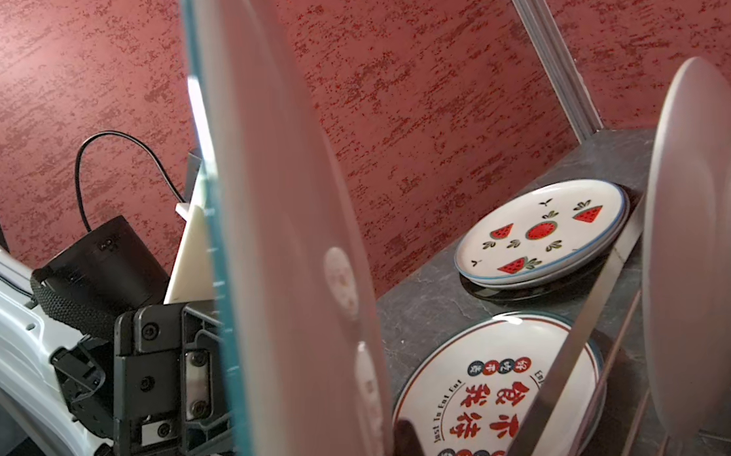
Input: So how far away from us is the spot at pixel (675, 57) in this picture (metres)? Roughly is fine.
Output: approximately 0.60 m
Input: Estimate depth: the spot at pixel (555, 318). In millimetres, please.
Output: approximately 427 mm
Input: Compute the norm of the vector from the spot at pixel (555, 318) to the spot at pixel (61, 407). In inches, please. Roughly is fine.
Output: approximately 18 in
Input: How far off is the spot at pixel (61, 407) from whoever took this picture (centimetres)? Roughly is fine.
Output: approximately 39 cm
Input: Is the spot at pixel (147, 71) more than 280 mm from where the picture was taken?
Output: yes
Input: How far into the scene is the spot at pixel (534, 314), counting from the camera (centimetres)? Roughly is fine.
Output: approximately 44 cm
